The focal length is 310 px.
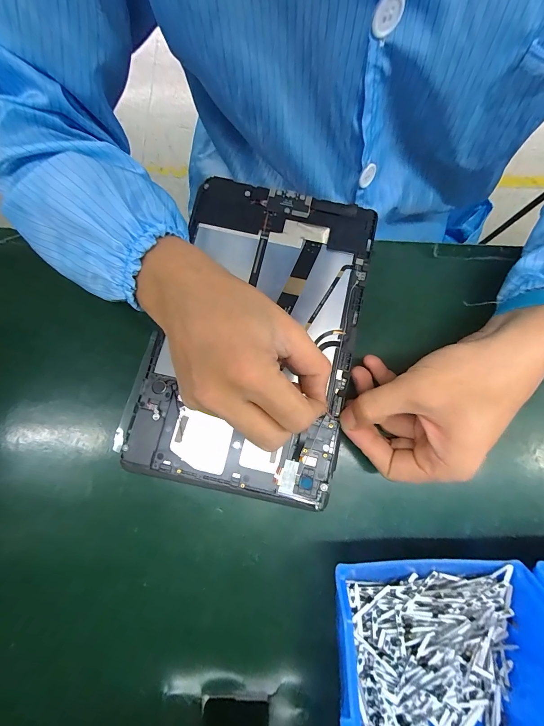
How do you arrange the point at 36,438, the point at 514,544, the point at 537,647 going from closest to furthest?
1. the point at 537,647
2. the point at 514,544
3. the point at 36,438

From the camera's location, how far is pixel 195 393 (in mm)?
167

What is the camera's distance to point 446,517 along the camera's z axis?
241mm

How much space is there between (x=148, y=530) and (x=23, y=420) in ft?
0.706

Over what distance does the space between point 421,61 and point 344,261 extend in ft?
0.422

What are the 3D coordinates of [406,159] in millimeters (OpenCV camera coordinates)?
(125, -189, 289)

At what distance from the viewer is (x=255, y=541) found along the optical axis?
0.236 m

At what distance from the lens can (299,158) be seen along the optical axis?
0.876 ft

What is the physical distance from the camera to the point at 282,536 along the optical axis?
237mm

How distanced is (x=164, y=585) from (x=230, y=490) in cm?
9.0

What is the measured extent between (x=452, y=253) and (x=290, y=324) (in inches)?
7.52

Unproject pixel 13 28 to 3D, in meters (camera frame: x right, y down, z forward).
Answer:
(-0.158, -0.204, 0.189)

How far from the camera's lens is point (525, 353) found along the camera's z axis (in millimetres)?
175

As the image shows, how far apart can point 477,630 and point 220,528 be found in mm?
182

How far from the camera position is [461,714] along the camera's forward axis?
0.680 ft

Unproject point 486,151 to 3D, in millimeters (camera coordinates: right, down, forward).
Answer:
(183, -181, 265)

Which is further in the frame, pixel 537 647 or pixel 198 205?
pixel 198 205

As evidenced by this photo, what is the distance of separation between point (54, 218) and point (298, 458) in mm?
230

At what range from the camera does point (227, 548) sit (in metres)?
0.234

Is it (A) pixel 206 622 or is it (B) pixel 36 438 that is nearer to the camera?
(A) pixel 206 622

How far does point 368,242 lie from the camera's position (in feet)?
0.842

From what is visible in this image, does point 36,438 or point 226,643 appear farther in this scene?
point 36,438

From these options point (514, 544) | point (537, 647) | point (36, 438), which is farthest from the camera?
point (36, 438)
